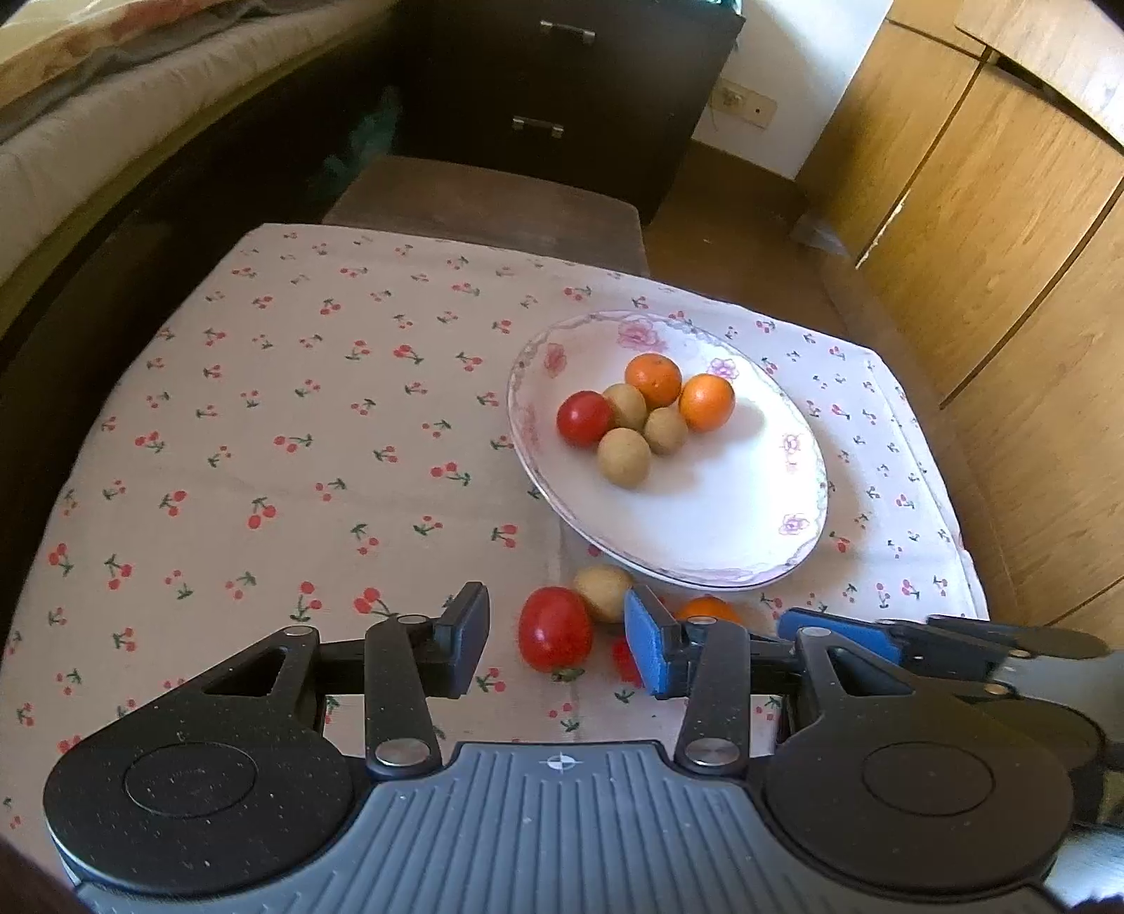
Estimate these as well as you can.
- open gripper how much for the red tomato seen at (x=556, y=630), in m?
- about 0.03 m
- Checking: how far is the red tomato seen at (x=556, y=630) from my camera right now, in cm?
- about 20 cm
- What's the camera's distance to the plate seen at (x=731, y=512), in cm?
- about 28 cm
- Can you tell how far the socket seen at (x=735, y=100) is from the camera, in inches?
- about 39 in
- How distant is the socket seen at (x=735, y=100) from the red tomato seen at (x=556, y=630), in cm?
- about 133 cm
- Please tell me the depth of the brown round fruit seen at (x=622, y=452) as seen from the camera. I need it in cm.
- about 25 cm
